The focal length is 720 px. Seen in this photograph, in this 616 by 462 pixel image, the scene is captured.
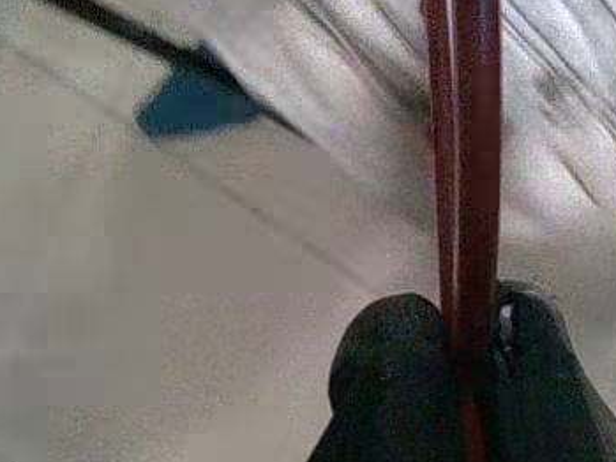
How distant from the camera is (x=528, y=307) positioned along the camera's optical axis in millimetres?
81

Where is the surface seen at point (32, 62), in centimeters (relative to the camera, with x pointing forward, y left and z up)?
(109.8, 38.9, 23.9)

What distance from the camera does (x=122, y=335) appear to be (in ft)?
3.304

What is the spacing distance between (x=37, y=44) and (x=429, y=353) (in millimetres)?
1128

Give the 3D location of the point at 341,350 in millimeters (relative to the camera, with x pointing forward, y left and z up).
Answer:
(88, -4, -15)

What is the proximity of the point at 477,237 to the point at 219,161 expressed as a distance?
899 mm

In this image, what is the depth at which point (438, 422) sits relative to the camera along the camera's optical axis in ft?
0.223

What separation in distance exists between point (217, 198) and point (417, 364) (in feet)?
2.942

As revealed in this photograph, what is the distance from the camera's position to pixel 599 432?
65mm

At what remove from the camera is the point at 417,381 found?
7.3cm

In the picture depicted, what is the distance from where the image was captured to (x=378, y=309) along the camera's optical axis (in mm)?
87

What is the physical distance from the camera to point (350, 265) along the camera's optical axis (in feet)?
2.884

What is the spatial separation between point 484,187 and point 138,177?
97.0cm

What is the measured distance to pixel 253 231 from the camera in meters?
0.937

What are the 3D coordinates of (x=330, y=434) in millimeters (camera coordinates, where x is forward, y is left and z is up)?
(72, -2, -20)

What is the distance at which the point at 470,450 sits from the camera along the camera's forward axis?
70 millimetres
